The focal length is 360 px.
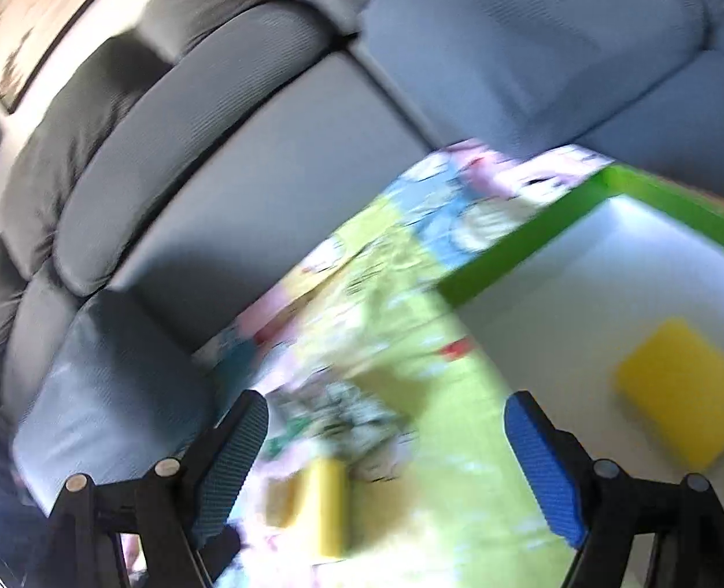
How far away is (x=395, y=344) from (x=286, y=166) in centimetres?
37.6

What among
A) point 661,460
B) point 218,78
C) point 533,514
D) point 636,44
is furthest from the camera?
point 218,78

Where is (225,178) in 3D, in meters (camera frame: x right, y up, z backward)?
(-0.241, 0.201, -0.566)

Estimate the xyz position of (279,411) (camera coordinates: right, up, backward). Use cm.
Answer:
(-8.5, -11.9, -34.1)

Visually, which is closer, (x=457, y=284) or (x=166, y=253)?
(x=457, y=284)

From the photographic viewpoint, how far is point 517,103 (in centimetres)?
35.4

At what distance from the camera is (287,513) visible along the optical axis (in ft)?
0.843

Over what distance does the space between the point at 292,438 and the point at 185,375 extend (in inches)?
12.81

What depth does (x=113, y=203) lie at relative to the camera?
1.702ft

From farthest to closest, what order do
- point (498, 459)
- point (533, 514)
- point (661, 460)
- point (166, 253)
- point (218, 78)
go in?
point (166, 253) > point (218, 78) > point (498, 459) > point (533, 514) > point (661, 460)

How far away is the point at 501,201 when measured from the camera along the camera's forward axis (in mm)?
432

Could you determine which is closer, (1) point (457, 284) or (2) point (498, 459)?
(2) point (498, 459)

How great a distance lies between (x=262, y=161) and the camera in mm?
562

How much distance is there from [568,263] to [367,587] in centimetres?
30.9

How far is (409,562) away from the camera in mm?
193

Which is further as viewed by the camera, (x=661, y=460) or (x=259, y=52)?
(x=259, y=52)

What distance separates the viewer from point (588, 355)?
0.209 m

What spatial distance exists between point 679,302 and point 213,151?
0.667m

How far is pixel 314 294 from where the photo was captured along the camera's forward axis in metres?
0.609

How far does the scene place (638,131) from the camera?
1.046ft

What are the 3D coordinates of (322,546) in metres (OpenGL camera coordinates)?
(-0.033, -0.185, -0.213)

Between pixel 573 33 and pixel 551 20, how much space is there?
3.6 cm

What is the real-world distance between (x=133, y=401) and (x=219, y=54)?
0.582 meters
